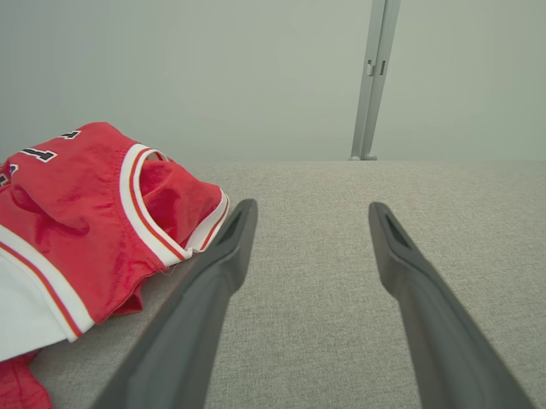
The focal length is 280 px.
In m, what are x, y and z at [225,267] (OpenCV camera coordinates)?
(-0.013, 0.018, 0.080)

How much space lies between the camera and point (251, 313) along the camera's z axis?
0.227 metres

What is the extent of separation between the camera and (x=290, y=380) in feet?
0.619

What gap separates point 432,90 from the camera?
705mm

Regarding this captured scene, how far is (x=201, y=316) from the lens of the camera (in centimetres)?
6.8

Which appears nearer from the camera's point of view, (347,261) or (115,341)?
(115,341)

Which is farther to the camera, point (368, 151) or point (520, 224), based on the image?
point (368, 151)

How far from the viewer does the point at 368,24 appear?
609mm

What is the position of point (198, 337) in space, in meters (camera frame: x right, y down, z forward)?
(-0.017, 0.030, 0.066)

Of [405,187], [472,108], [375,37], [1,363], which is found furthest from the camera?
[472,108]

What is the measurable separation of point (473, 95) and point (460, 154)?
182 mm

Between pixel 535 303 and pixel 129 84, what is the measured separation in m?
0.812

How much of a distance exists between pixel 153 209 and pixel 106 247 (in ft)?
0.158

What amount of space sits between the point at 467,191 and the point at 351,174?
17.0 cm

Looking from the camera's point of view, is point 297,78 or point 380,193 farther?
point 297,78

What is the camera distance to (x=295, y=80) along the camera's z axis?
672mm

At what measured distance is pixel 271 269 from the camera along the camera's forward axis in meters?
0.261

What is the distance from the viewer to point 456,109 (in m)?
0.736

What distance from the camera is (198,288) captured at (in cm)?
7.2

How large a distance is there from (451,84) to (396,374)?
792 mm

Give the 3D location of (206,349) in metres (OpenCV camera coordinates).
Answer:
(-0.016, 0.035, 0.068)

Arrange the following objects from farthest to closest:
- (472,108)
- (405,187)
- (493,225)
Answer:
(472,108) > (405,187) > (493,225)

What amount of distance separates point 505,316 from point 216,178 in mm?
367
